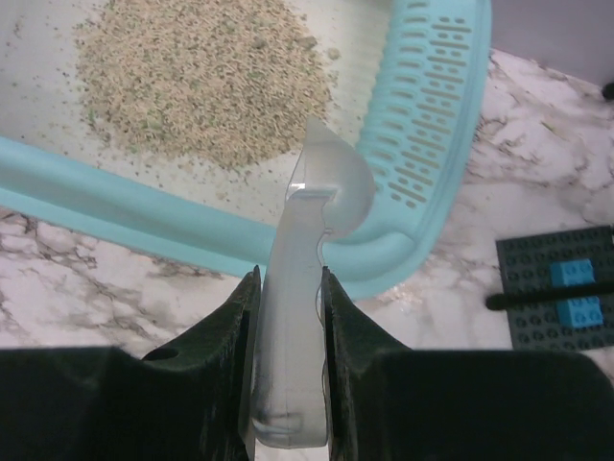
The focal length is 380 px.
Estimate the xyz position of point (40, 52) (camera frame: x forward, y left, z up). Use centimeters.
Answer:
(36.9, 26.6, 17.8)

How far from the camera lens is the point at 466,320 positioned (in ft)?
1.282

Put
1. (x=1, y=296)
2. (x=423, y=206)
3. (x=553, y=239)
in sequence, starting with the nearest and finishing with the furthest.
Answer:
(x=423, y=206) → (x=1, y=296) → (x=553, y=239)

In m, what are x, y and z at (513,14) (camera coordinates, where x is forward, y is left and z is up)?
(0.371, -0.204, 0.217)

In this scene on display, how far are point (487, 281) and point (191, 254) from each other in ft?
0.990

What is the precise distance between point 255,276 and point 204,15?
1.106 feet

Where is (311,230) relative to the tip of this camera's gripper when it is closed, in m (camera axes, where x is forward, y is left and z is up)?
(0.008, -0.007, 0.020)

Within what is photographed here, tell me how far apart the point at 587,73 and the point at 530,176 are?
0.135 meters

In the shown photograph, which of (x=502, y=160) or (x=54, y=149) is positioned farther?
(x=502, y=160)

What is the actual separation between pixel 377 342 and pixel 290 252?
71 mm

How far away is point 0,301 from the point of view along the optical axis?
35.3cm

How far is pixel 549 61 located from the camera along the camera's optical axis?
0.416 meters

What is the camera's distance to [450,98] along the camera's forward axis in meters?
0.297

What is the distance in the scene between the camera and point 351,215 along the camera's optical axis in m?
0.191

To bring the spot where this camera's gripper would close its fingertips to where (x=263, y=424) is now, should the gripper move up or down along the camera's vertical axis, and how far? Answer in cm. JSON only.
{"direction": "down", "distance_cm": 3.4}

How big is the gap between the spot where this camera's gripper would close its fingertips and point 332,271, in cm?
12.8

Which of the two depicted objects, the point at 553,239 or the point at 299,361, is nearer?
the point at 299,361

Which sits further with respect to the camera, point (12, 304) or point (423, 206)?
point (12, 304)

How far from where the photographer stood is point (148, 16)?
37.4 centimetres

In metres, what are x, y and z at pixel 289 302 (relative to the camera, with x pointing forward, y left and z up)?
(0.129, 0.007, -0.024)

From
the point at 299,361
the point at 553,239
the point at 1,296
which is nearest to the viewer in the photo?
the point at 299,361

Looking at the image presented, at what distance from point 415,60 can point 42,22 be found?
36.5 cm

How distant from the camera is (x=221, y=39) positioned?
14.46 inches

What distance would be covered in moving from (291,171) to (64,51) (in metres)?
0.255

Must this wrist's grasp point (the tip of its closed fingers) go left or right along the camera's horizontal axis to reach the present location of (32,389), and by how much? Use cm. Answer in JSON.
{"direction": "left", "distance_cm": 1.8}

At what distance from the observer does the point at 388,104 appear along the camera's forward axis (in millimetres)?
302

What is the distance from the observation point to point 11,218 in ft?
1.178
